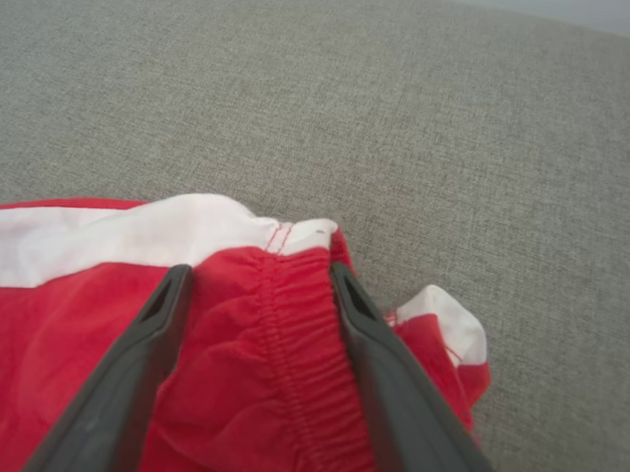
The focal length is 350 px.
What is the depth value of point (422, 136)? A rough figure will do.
15 cm
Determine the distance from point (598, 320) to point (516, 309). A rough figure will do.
3 cm
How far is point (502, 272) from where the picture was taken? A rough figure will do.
12 cm
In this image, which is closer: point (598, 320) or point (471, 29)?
point (598, 320)
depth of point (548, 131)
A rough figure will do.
16 cm
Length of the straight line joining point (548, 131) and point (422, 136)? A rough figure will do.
5 cm
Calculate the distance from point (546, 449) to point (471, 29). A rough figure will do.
19 cm
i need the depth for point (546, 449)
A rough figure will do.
10 cm
